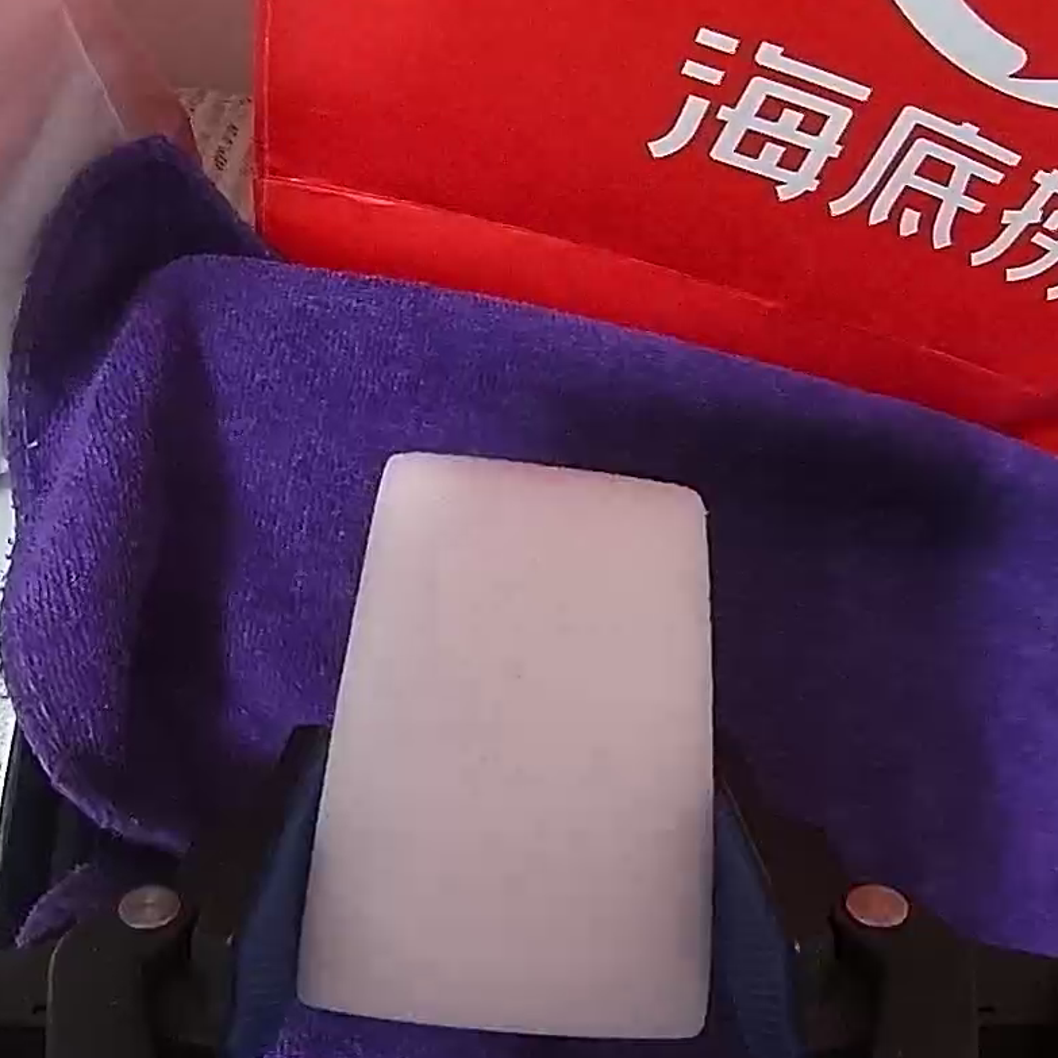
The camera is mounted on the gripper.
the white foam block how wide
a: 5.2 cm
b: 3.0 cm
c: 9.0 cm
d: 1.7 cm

a: 5.2 cm

